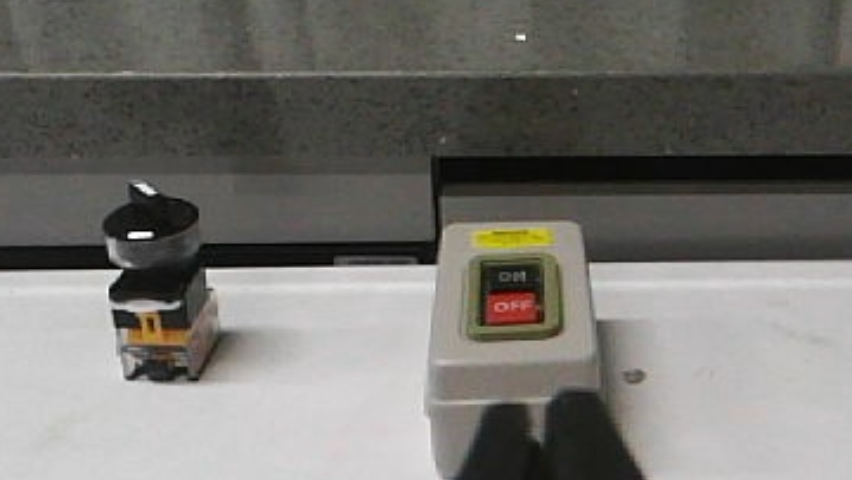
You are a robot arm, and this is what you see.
Guess the length of the black-capped switch. Give it in m.

about 0.08 m

Length of the straight line joining the grey switch box at (512, 341) and the black-capped switch at (157, 284)? Give it in m.

about 0.14 m

Give the depth of the grey switch box relative to the camera. Give it in m.

about 0.40 m

